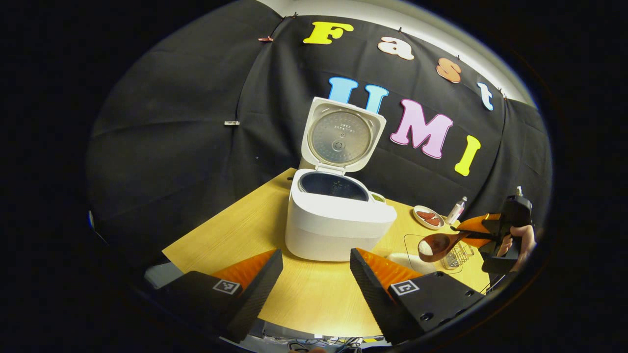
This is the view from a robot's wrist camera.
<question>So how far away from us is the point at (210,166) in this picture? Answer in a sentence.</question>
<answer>From the lens, the point at (210,166) is about 75 cm away.</answer>
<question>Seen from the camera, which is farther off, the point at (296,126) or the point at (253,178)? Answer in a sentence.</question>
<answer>Between the point at (296,126) and the point at (253,178), the greater distance from the camera belongs to the point at (253,178).</answer>
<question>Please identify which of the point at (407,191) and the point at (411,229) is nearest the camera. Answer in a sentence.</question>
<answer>Between the point at (407,191) and the point at (411,229), the one that comes first in depth is the point at (411,229).</answer>
